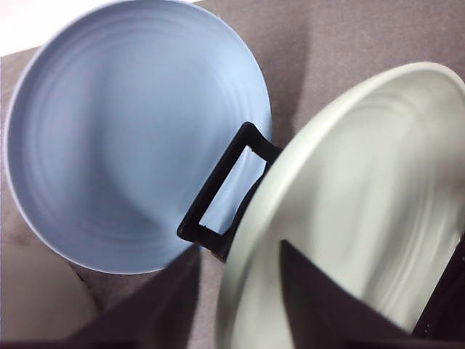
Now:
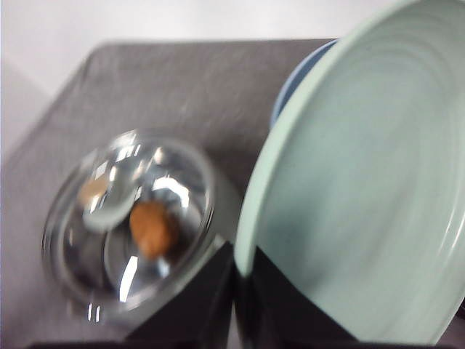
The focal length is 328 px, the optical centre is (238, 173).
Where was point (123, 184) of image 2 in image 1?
out of view
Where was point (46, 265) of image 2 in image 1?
out of view
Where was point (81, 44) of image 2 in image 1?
out of view
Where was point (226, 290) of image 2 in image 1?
on the gripper
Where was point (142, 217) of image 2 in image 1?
out of view
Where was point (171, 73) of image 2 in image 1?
out of view
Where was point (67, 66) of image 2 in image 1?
out of view
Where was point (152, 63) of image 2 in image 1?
out of view
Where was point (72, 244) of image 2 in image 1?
out of view
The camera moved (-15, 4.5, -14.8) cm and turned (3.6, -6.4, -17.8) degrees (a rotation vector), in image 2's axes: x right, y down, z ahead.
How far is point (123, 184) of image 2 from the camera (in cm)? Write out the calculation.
Match in image 1: out of view, so can't triangulate
Estimated depth ≈ 37.2 cm
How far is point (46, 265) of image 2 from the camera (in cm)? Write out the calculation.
Match in image 1: out of view, so can't triangulate
Estimated depth ≈ 40.6 cm
